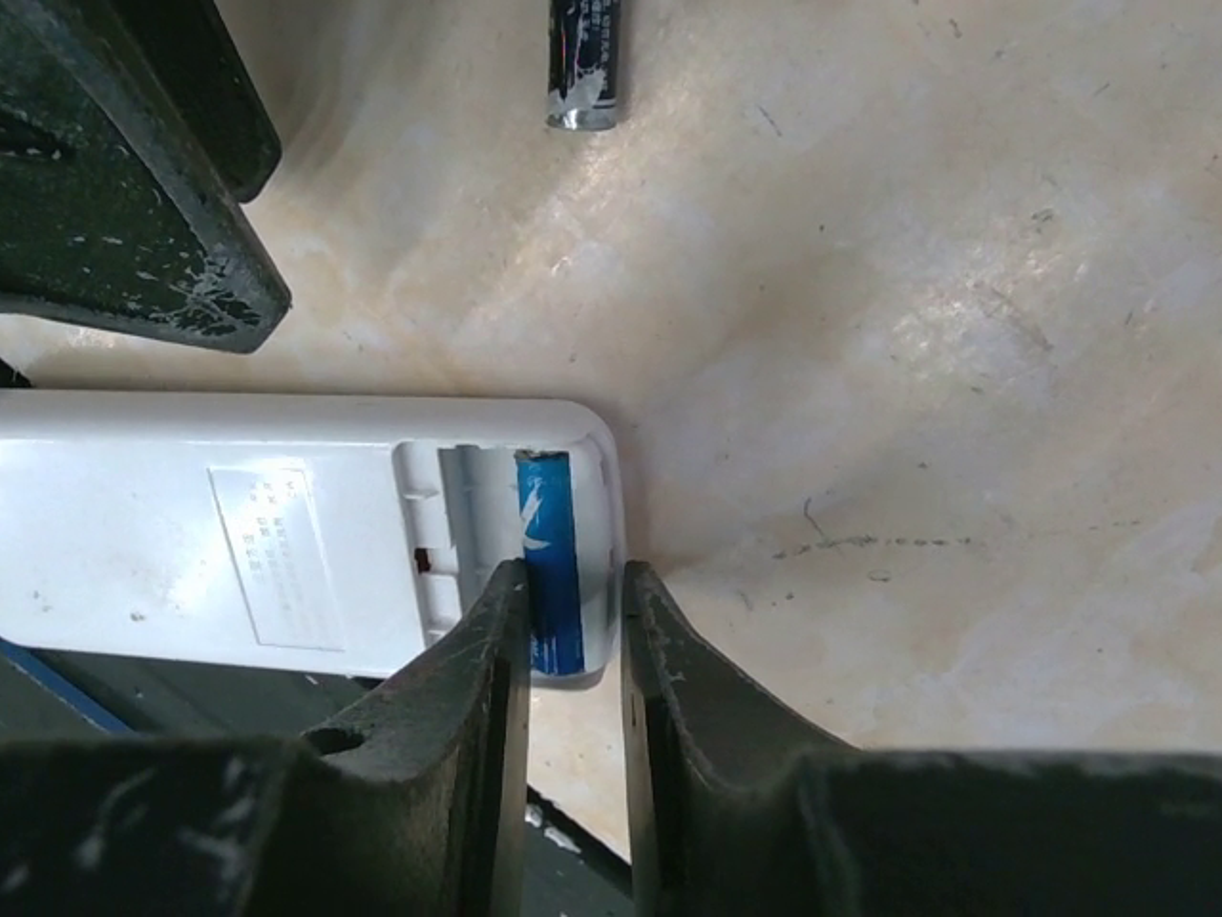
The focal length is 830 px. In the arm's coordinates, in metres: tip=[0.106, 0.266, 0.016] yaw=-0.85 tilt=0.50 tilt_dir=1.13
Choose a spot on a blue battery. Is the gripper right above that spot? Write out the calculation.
Blue battery: at (545, 467)
Where the gripper would land: (581, 577)
Error right in the image ≈ -0.004 m
Error up in the image ≈ 0.026 m
Image right, in the arm's axes = (cos(yaw), sin(yaw)) = (cos(-0.85), sin(-0.85)) = (0.660, -0.751)
Image up, in the arm's axes = (-sin(yaw), cos(yaw)) = (0.751, 0.660)
Move = error right · image right + error up · image up = -0.004 · (0.660, -0.751) + 0.026 · (0.751, 0.660) = (0.017, 0.020) m
New position = tip + move = (0.106, 0.266) + (0.017, 0.020) = (0.123, 0.286) m
Distance to move = √(0.017² + 0.020²) = 0.026 m
Lined up (within 0.02 m)? 0.026 ≥ 0.02, so no
